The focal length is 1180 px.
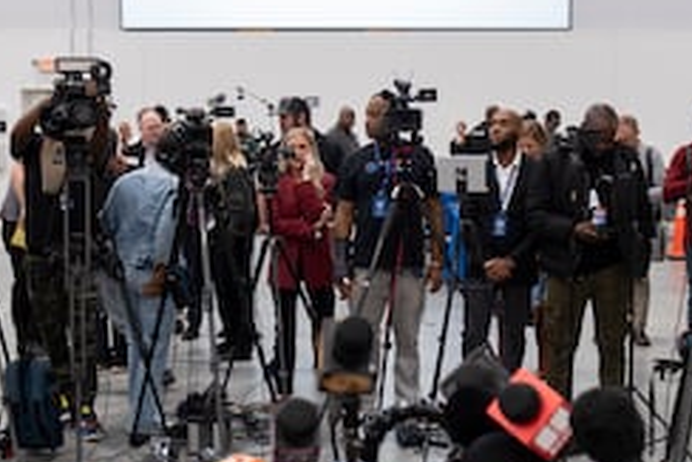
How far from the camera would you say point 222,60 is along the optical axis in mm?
13369

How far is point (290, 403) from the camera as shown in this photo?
2.09 meters

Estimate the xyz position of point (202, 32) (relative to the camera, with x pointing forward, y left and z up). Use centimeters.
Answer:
(1335, 161, 223)

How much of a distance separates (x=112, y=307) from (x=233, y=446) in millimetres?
996

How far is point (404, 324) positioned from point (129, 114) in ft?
27.5

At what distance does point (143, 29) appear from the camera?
43.9 feet

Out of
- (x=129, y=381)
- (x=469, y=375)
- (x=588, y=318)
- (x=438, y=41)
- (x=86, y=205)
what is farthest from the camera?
(x=438, y=41)

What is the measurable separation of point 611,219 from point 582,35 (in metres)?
8.27

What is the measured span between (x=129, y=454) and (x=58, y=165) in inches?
55.6

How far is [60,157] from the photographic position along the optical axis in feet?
18.2

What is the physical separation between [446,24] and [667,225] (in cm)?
328

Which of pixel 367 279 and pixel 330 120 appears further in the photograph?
pixel 330 120

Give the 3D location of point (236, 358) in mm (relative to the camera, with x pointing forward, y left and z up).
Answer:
(7273, 671, -787)

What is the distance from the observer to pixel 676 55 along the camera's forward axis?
1364 cm

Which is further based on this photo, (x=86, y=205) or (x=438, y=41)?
(x=438, y=41)

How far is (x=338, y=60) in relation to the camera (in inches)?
526

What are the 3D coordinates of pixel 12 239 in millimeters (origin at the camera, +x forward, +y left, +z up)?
(6554, 1840, -49)

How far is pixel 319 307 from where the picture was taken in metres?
6.58

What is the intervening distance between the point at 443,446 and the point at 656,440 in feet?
8.96

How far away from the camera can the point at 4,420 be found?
19.8 feet

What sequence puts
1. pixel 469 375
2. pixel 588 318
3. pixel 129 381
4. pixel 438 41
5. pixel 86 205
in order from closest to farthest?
pixel 469 375 → pixel 86 205 → pixel 129 381 → pixel 588 318 → pixel 438 41

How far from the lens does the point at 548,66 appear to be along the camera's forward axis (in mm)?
13488
